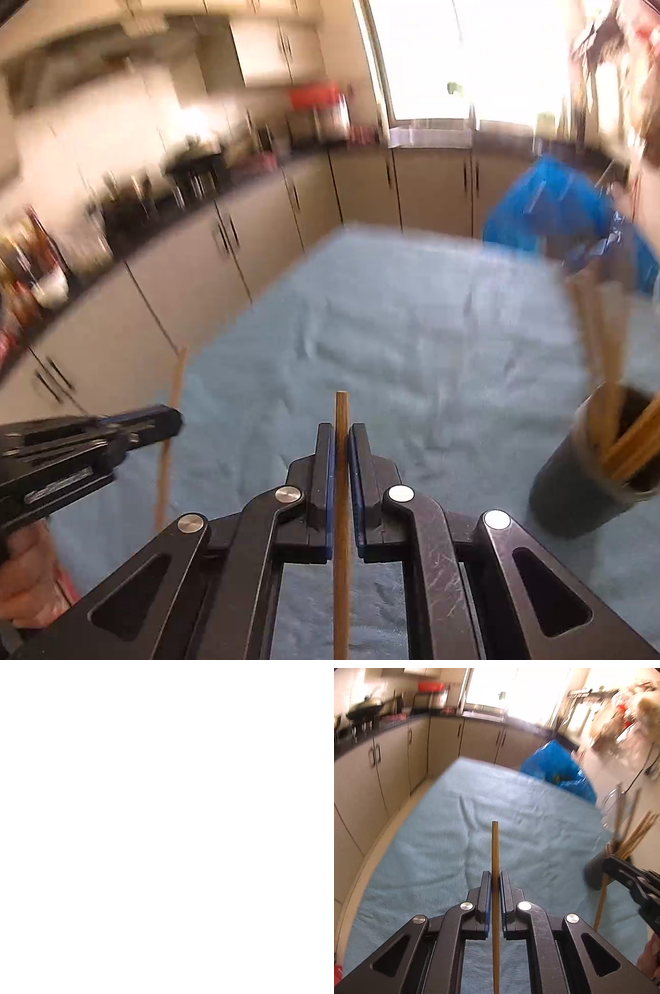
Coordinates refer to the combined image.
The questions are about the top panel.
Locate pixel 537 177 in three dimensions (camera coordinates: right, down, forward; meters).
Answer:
(0.451, -0.346, 0.513)

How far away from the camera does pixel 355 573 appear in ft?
0.552

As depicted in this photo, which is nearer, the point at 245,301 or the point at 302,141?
the point at 245,301

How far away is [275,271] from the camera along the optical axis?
53.76 inches

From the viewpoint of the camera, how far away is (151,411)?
0.510ft

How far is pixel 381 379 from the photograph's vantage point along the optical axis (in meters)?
0.302

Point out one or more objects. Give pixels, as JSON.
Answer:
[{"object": "dark cylindrical holder", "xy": [596, 488]}]

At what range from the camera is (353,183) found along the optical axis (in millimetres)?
1496

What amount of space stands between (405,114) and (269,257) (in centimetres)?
137.0

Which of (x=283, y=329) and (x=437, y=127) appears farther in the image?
(x=437, y=127)

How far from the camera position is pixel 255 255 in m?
1.238

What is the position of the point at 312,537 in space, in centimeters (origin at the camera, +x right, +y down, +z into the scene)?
(-0.5, 5.0, 6.3)

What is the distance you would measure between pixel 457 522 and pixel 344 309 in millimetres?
347

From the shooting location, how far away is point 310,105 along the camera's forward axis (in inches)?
60.20

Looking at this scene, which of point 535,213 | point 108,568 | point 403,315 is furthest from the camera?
point 535,213

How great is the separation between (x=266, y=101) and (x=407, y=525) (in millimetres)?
2228

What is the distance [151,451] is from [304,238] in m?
1.330

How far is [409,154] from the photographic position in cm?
123.5
